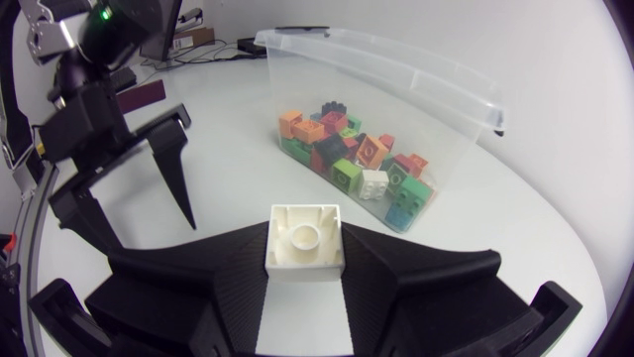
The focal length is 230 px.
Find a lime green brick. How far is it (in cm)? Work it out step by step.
Position in the image: (347, 172)
Opposite edges: (331, 167), (358, 183)
Apparent span = sqrt((358 - 331)^2 + (183 - 167)^2) = 31 px
Actual span: about 3.8 cm
Distance = focal length * actual span / apparent span = 230 * 3.8 / 31 = 28.2 cm
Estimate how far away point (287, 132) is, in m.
0.31
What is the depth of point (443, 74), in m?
0.25
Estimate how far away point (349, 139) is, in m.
0.23
